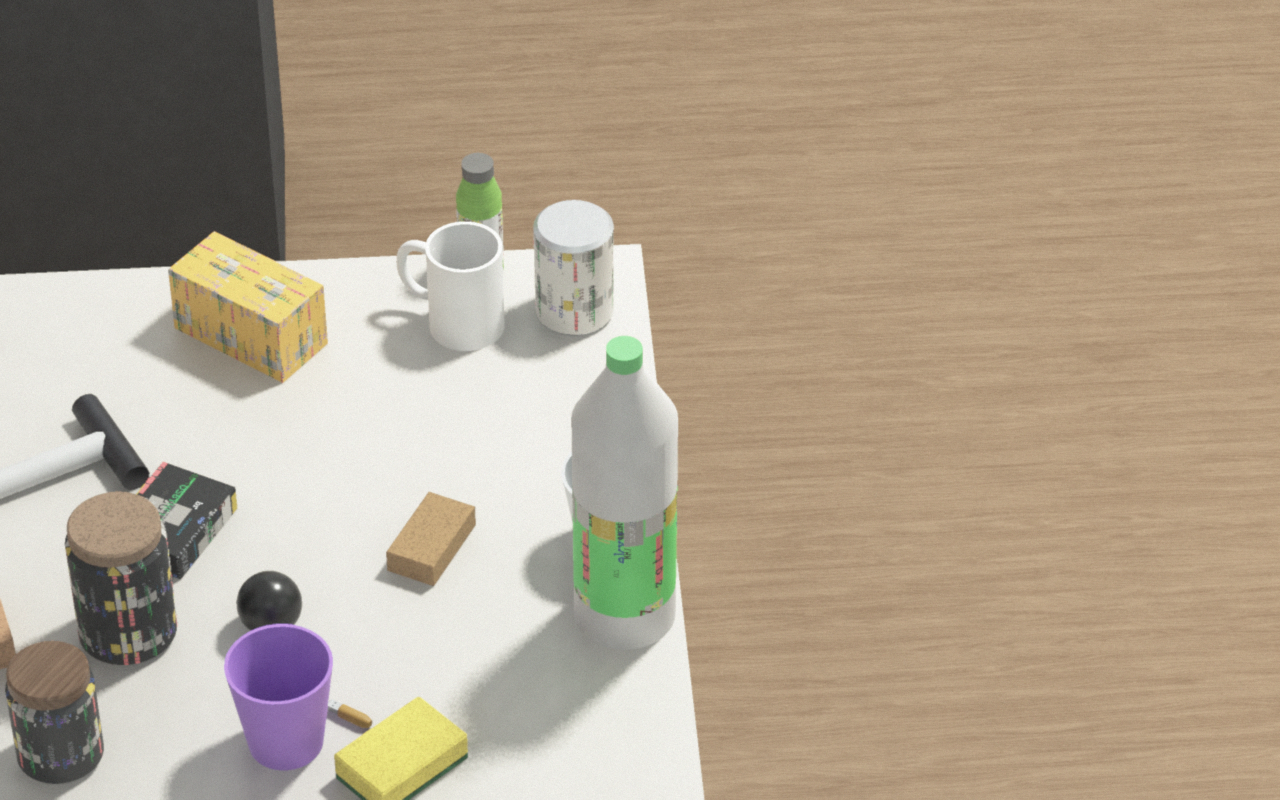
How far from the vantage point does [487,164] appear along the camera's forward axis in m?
3.444

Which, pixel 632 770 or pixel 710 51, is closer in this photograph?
pixel 632 770

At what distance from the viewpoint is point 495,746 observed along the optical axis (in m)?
3.092

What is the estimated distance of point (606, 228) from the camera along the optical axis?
3407mm

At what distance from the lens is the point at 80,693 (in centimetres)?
300.5

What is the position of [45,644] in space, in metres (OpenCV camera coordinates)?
(-0.487, 0.200, 3.032)

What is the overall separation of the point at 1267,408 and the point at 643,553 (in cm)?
183.0

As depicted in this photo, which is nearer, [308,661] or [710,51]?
[308,661]

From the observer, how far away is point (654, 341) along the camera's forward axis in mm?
4827

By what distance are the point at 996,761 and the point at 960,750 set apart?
44mm

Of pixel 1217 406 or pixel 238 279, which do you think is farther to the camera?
pixel 1217 406

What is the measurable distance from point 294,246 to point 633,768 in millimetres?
2010

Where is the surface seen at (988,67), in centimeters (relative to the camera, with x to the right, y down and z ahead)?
(49.5, -47.2, 524.8)

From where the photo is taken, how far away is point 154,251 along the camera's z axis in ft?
15.515

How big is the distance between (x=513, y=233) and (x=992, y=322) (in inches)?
25.90

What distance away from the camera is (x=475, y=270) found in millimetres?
3382

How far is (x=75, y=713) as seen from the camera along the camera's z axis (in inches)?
118.41
